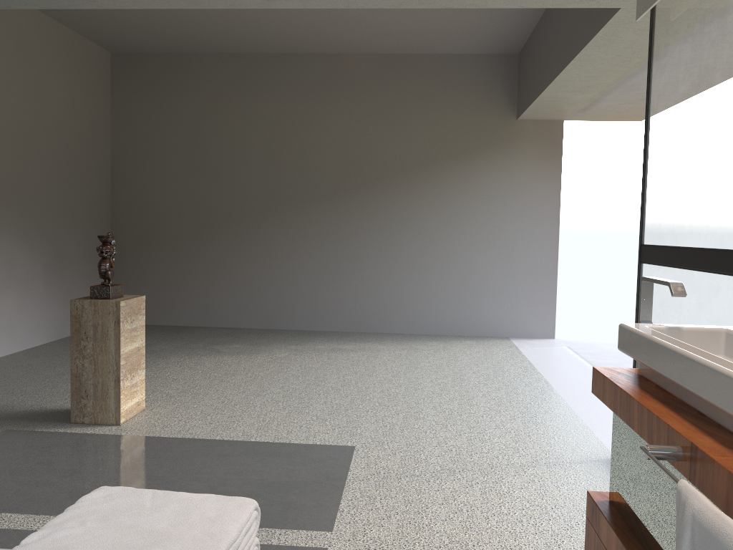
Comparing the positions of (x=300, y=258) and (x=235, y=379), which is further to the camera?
(x=300, y=258)

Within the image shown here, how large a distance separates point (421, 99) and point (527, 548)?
17.4 ft

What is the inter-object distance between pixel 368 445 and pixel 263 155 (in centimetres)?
435

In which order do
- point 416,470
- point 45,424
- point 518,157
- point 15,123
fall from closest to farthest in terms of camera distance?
point 416,470, point 45,424, point 15,123, point 518,157

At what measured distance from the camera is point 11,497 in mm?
2589

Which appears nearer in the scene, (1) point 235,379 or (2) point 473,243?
(1) point 235,379

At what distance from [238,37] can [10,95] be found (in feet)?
7.07

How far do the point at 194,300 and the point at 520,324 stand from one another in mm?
3597

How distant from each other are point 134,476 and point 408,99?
5.02m

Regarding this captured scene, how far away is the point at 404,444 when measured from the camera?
334 cm

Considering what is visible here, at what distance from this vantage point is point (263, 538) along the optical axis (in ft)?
7.52

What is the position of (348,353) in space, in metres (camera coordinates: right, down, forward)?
(-0.17, 0.77, 5.76)

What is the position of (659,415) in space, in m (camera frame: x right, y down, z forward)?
(0.68, 0.34, 1.47)

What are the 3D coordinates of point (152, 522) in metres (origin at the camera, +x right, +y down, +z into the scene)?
(-0.36, 0.42, 1.05)

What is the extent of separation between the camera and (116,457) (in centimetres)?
306

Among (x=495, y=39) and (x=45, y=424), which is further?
(x=495, y=39)

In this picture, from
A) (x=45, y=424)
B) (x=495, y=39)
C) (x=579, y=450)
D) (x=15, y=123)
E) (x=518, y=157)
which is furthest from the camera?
(x=518, y=157)

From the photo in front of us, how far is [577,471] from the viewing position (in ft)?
9.89

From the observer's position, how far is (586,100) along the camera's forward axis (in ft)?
18.5

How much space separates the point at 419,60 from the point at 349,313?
9.21ft

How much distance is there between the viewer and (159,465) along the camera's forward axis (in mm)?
2964

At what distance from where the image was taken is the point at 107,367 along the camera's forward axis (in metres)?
3.53

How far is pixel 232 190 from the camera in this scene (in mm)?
6975
